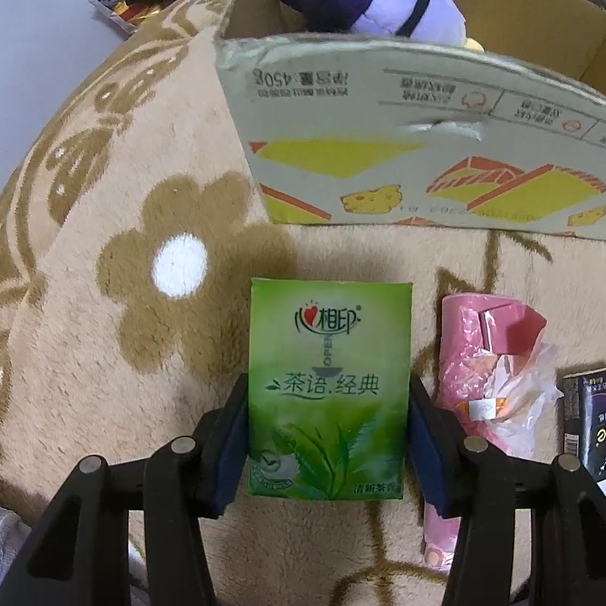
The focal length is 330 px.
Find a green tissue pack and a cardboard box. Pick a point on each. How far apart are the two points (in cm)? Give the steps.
Green tissue pack: pixel (328, 344), depth ≈ 9.5 cm
Cardboard box: pixel (563, 130), depth ≈ 8.1 cm
Offset across the image ≈ 10.7 cm
Depth offset = 9.5 - 8.1 = 1.4 cm
Total distance = √(offset across the image² + depth offset²) = √(10.7² + 1.4²) = 10.8 cm
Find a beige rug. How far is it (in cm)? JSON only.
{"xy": [71, 357], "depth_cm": 14.7}
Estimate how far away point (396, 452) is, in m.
0.091
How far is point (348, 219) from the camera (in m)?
0.162
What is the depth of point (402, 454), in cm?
9.1
